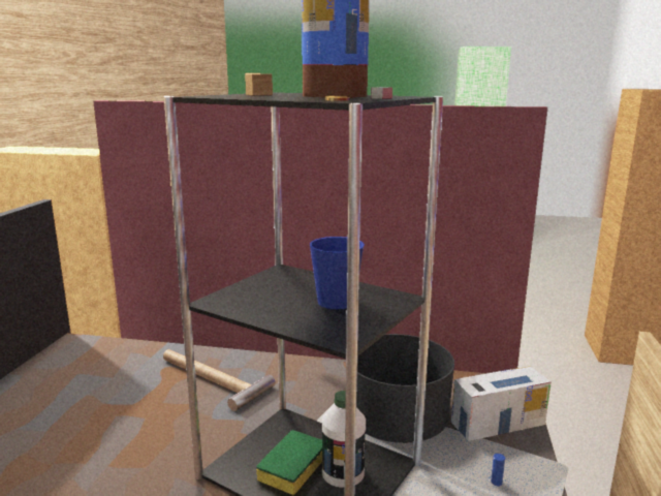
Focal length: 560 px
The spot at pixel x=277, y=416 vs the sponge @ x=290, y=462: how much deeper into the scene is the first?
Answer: 0.165 metres
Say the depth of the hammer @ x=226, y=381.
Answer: 1.146 metres
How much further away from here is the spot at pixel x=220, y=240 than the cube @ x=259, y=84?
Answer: 0.761 metres
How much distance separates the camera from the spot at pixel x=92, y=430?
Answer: 1.022 metres
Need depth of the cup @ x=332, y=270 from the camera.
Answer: 0.777 metres
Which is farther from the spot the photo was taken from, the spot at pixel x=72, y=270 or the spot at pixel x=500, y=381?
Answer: the spot at pixel x=72, y=270
